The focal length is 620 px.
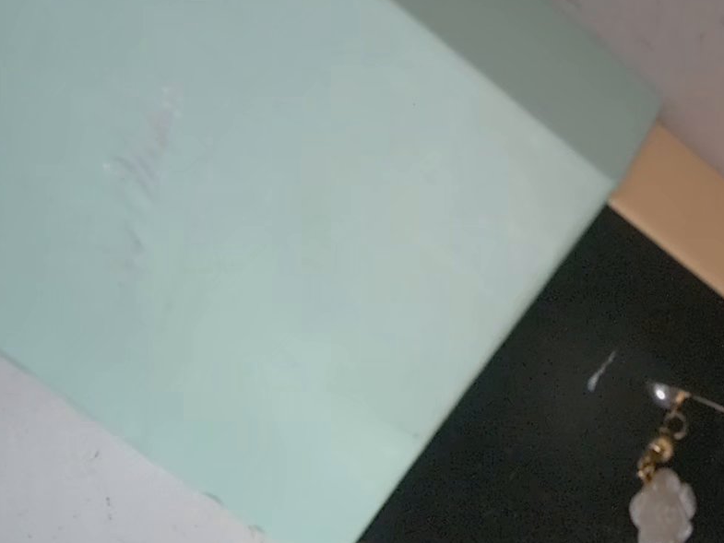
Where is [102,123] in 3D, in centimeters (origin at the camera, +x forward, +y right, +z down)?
(9.6, -3.2, -1.8)

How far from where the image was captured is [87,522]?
226 millimetres

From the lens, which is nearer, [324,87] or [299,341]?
[324,87]

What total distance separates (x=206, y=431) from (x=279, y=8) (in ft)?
0.228

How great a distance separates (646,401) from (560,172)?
54 mm

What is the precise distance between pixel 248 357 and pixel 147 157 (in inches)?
1.18

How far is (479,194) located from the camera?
7.1 centimetres

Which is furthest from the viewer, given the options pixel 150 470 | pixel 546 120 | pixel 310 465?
pixel 150 470

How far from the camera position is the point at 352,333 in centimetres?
9.1

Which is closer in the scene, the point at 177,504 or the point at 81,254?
the point at 81,254

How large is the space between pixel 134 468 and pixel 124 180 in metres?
0.122

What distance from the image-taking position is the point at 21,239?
0.116m

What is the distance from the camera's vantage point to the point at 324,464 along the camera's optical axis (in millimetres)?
107

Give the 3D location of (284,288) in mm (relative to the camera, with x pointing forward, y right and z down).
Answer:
(93, -9, 2)

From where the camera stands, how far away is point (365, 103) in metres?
0.073

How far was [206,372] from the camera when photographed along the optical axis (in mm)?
110

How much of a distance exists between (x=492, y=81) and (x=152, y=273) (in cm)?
6.2

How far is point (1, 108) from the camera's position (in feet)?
0.341

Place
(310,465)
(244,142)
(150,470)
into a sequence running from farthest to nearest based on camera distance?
(150,470) > (310,465) > (244,142)

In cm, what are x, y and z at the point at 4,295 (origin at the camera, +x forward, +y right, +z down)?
(12.5, -5.5, 0.3)

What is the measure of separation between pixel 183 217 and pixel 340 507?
5.1 centimetres

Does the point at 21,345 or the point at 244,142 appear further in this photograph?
the point at 21,345

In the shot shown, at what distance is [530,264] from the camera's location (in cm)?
7.1
